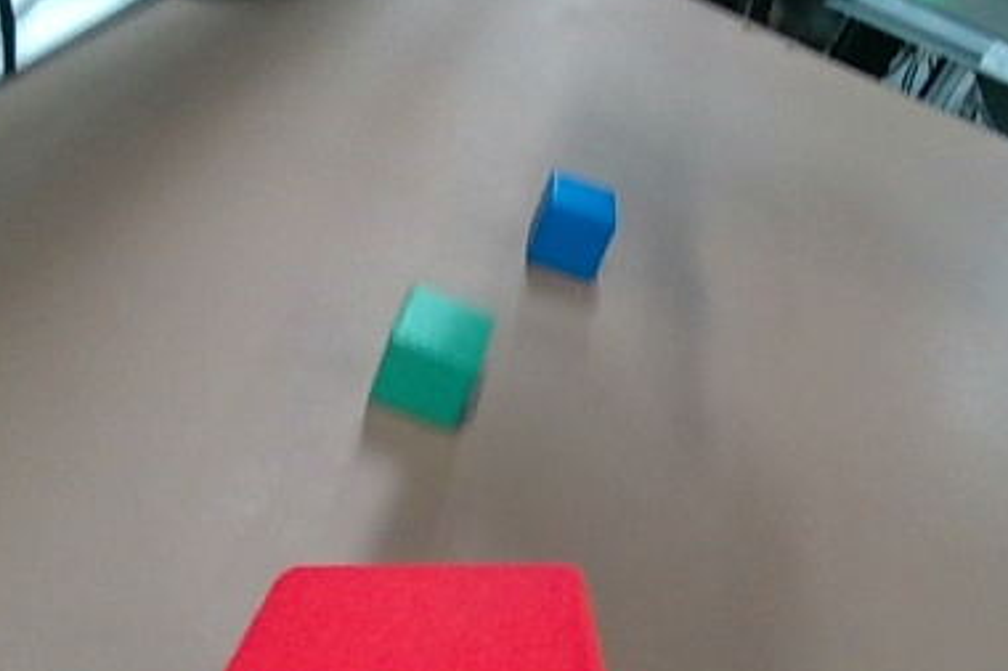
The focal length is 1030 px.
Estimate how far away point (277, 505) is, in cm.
48.3
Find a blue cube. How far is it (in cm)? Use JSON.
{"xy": [574, 224], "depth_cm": 71.0}
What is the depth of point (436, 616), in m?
0.145
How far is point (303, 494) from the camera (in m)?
0.494
